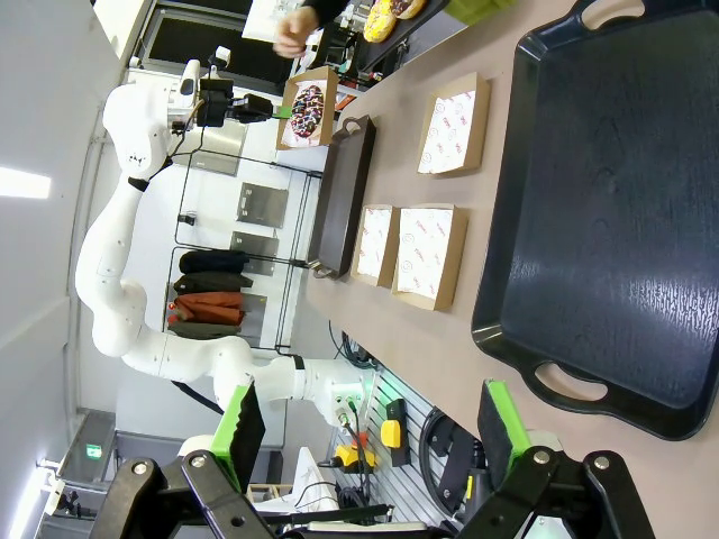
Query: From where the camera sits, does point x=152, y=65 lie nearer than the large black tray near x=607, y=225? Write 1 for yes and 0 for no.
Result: 0
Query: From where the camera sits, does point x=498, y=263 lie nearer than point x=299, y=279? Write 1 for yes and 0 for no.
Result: 1
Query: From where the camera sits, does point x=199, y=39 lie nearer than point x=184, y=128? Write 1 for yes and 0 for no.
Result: 0
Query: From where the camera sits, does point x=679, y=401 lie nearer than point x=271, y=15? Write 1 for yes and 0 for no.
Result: 1
